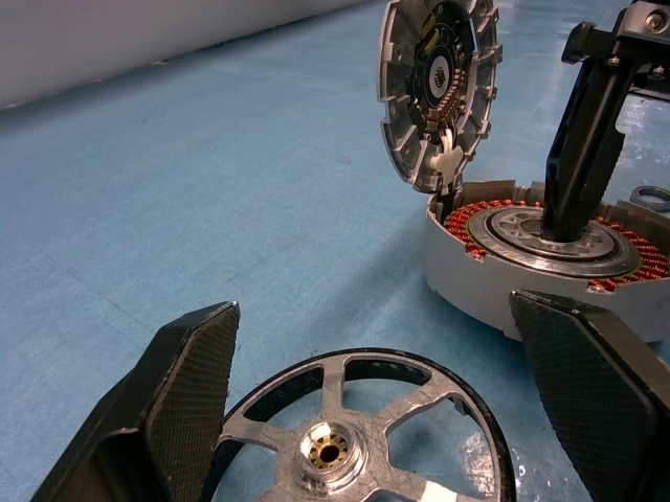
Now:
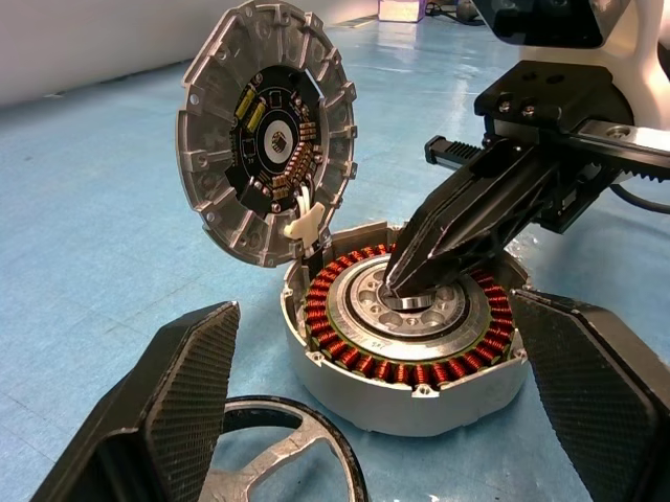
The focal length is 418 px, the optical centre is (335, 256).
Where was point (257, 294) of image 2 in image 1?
[365, 255]
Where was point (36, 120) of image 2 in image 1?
[147, 86]
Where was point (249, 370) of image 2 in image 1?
[362, 326]
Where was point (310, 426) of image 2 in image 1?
[440, 380]
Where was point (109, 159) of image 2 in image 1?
[214, 122]
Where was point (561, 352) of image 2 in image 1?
on the gripper
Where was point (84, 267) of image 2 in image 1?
[201, 221]
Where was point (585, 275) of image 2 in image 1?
out of view
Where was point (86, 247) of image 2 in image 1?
[202, 203]
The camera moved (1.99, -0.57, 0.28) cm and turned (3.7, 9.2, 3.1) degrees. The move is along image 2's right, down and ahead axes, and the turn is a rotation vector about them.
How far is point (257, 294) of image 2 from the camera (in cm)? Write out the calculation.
In image 1: (365, 255)
Lens distortion: small
With the camera's turn undone = (365, 255) rotated by (-3.7, -9.2, -3.1) degrees = (298, 282)
Parallax in x = 298 - 257 = 41 px
Pixels from centre = 298 - 335 = -37 px
Depth = (focal length · move right - pixels from centre · move ahead) / parallax = (418 · 1.99 - (-37) · 0.28) / 41 = (831.82 - (-10.36)) / 41 = 842.18 / 41 = 20.5 cm
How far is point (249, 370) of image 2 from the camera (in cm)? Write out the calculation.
In image 1: (362, 326)
Lens distortion: small
With the camera's turn undone = (362, 326) rotated by (-3.7, -9.2, -3.1) degrees = (299, 355)
Parallax in x = 299 - 249 = 50 px
Pixels from centre = 299 - 335 = -36 px
Depth = (focal length · move right - pixels from centre · move ahead) / parallax = (418 · 1.99 - (-36) · 0.28) / 50 = (831.82 - (-10.08)) / 50 = 841.9 / 50 = 16.8 cm
